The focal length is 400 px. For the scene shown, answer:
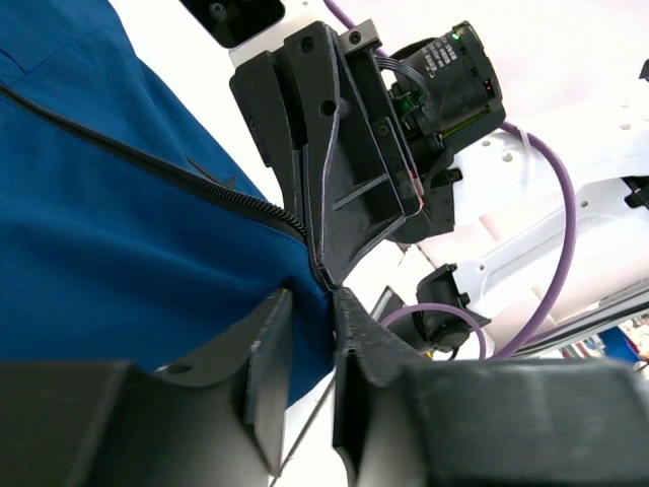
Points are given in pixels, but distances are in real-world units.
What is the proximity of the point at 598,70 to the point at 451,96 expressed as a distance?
0.527 metres

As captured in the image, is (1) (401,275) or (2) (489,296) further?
(1) (401,275)

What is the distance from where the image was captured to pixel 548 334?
0.745m

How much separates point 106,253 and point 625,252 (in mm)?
802

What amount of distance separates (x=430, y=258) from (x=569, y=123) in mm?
526

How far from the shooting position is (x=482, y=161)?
0.303 m

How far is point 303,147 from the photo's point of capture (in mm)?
170

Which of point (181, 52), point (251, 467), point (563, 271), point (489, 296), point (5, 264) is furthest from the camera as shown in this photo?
point (181, 52)

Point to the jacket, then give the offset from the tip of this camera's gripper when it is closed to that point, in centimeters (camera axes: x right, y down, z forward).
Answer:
[101,244], offset (-10.5, -1.9, 4.4)

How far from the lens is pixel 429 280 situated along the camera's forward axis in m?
0.497

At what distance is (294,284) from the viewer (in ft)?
0.478

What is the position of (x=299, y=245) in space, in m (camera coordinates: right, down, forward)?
(-0.010, -0.002, 0.149)

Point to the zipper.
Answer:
[152,157]

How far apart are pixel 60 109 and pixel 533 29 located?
0.652 m

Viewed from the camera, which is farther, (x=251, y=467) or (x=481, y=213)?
(x=481, y=213)

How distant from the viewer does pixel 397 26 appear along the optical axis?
0.673 metres

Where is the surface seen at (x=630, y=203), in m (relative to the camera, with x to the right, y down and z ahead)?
(0.272, -0.041, 0.352)

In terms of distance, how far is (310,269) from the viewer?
145 millimetres

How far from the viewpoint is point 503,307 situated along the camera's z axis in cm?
45.7
